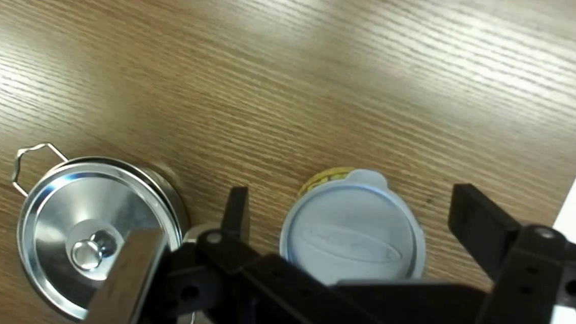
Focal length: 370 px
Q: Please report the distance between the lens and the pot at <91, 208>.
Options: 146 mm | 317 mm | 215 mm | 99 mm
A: 215 mm
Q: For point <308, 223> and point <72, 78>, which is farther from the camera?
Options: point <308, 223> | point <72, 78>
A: point <72, 78>
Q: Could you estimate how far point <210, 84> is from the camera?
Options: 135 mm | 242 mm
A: 242 mm
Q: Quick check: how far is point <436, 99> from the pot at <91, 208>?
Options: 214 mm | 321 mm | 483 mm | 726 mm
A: 214 mm
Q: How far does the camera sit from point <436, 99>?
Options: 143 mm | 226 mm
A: 226 mm
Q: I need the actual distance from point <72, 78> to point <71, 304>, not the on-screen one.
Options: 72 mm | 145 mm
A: 145 mm
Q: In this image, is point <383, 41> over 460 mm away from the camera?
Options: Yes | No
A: No
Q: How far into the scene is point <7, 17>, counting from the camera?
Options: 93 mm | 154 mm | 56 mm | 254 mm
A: 254 mm
